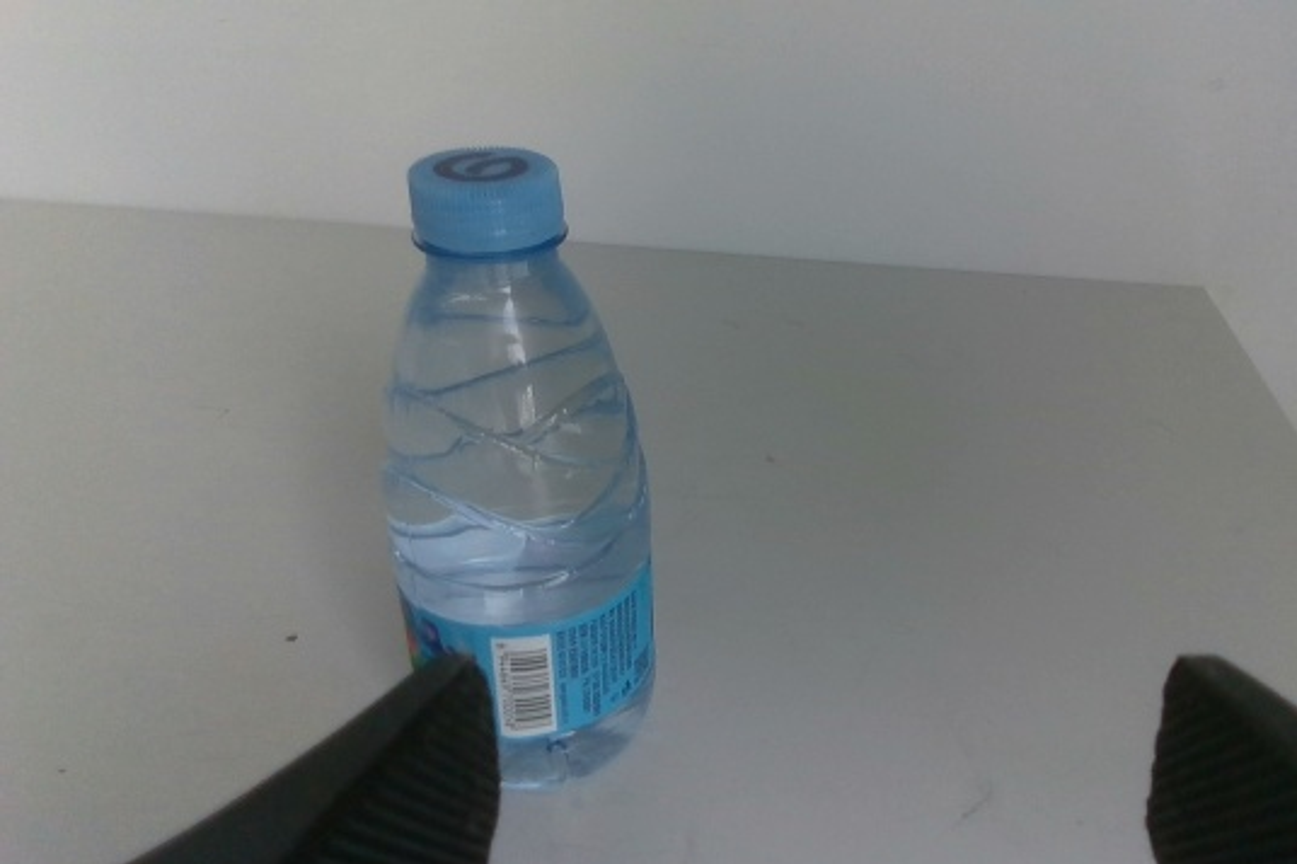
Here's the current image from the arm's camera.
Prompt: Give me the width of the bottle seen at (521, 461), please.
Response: About 2.4in

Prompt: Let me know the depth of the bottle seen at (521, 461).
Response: About 9.6in

